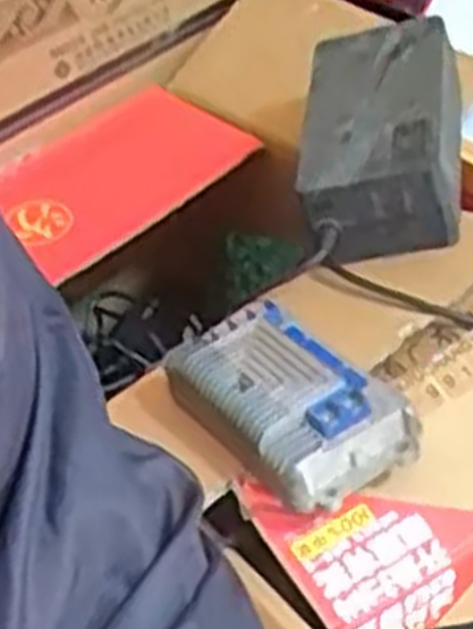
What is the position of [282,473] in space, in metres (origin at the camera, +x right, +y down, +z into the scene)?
(0.025, 0.087, 0.628)

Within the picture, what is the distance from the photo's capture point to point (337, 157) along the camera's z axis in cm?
80.6

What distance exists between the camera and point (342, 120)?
83.7 cm

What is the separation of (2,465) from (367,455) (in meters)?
0.371

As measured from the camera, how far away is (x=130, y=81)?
1054 mm

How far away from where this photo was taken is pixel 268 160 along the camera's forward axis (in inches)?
38.87

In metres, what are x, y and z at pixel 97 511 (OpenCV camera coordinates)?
(-0.036, 0.052, 0.302)

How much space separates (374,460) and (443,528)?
0.194 ft

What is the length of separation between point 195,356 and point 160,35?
1.366 feet

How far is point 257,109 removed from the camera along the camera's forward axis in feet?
3.157

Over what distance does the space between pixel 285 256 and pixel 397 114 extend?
0.686 ft

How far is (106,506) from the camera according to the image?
0.997 feet

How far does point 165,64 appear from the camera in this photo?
1.038m

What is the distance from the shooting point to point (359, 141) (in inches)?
31.56

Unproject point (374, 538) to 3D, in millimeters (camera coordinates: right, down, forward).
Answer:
(78, 127, 643)

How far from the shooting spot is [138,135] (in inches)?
41.69
